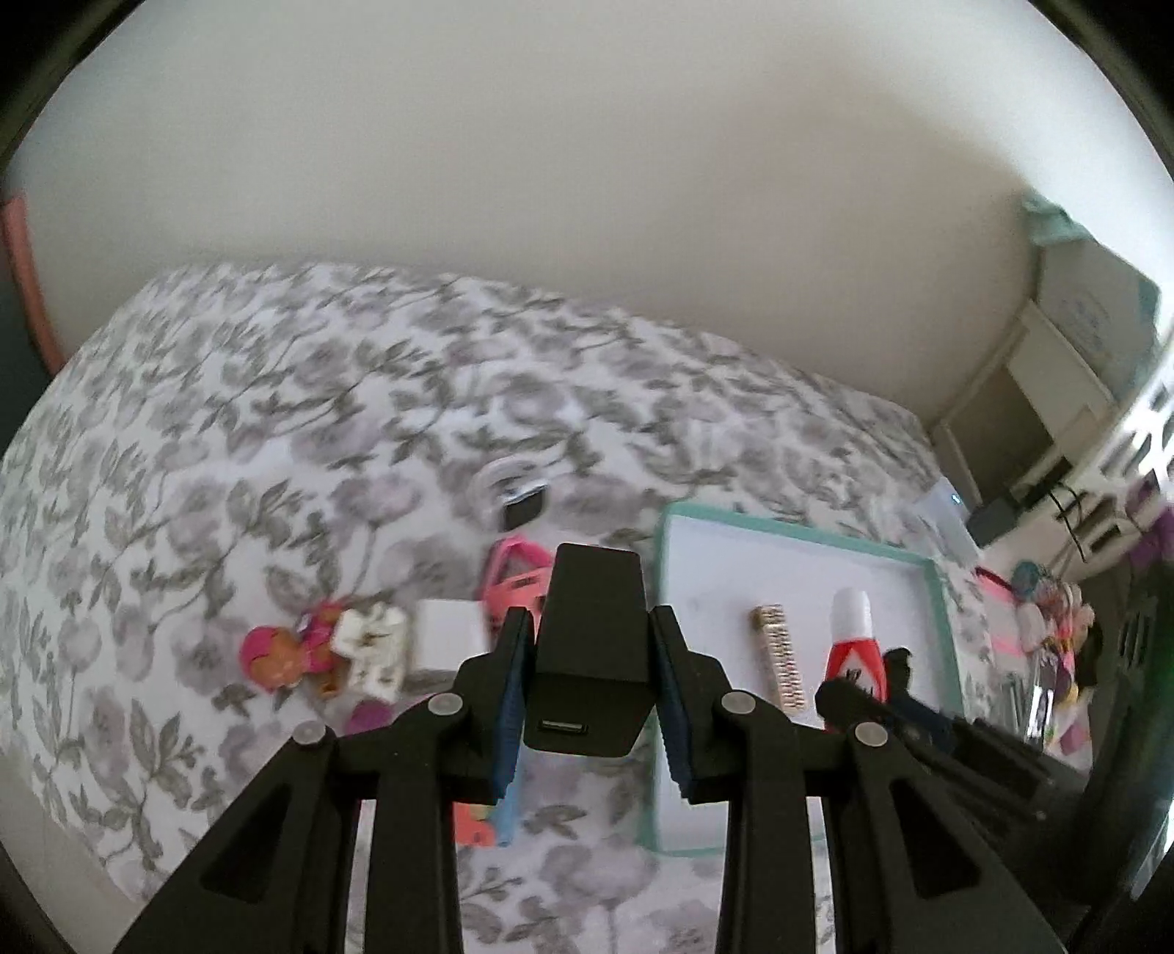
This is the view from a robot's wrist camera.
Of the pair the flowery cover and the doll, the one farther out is the flowery cover.
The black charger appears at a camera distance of 3.7in.
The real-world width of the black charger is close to 1.1in.
